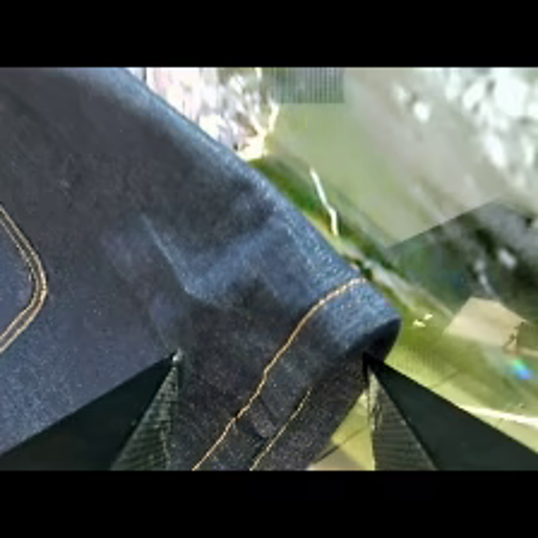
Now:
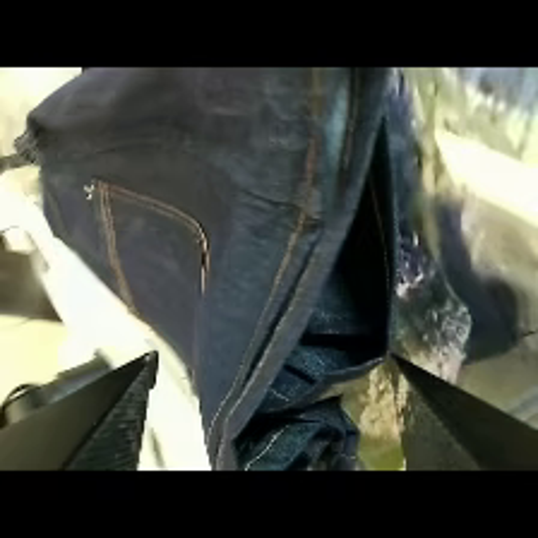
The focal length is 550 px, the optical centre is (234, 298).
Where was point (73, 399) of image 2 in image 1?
on the gripper
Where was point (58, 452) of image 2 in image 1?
on the gripper
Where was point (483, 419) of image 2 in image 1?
on the gripper
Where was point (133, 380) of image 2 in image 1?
on the gripper
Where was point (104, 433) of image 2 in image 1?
on the gripper
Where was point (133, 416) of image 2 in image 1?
on the gripper
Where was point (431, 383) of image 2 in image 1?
on the gripper
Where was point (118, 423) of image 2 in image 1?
on the gripper
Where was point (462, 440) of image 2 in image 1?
on the gripper
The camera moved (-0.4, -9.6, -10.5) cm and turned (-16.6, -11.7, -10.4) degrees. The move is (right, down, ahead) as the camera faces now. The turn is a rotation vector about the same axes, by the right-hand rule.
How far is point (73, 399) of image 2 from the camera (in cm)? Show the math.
Same point in image 1: it moves with the camera, so can't triangulate
Depth by eye ≈ 13.5 cm
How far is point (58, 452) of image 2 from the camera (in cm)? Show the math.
Same point in image 1: it moves with the camera, so can't triangulate
Depth by eye ≈ 11.2 cm
